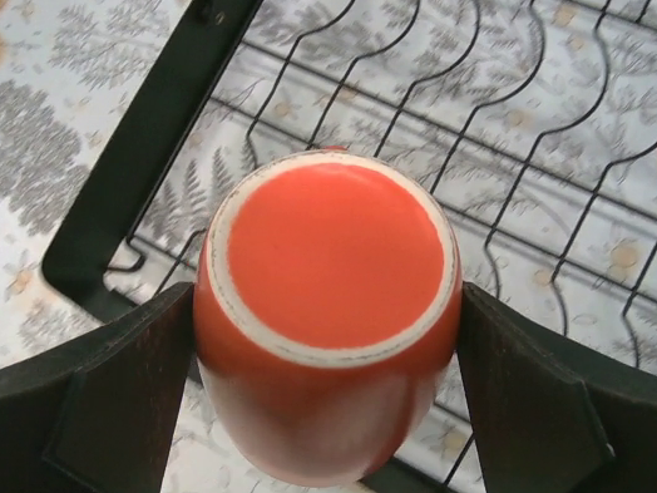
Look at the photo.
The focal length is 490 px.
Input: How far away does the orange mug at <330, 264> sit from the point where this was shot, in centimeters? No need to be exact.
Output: 11 centimeters
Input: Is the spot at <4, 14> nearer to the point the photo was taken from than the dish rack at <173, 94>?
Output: No
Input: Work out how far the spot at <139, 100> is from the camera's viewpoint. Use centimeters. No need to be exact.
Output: 23 centimeters
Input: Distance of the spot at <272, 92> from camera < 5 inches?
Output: No
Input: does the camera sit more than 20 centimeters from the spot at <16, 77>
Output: Yes
